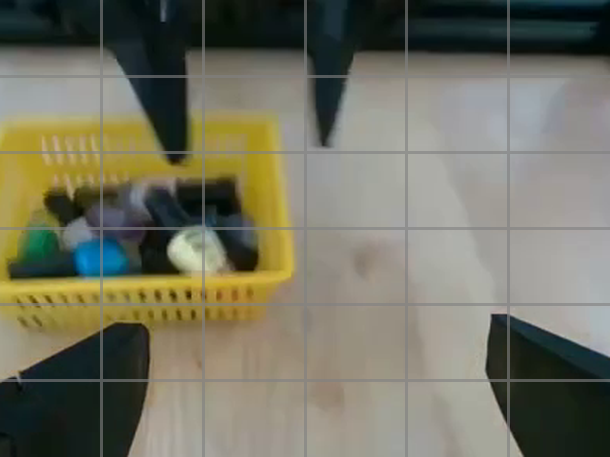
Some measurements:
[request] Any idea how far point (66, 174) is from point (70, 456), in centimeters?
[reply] about 24.7 cm
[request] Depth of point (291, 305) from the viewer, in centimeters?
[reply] about 27.0 cm
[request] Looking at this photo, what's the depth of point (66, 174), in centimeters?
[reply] about 28.3 cm
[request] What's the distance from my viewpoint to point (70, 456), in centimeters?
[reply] about 6.9 cm
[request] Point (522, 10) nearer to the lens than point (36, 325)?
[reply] no
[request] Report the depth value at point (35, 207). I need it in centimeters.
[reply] about 26.8 cm
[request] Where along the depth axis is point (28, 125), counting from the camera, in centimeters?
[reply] about 26.0 cm
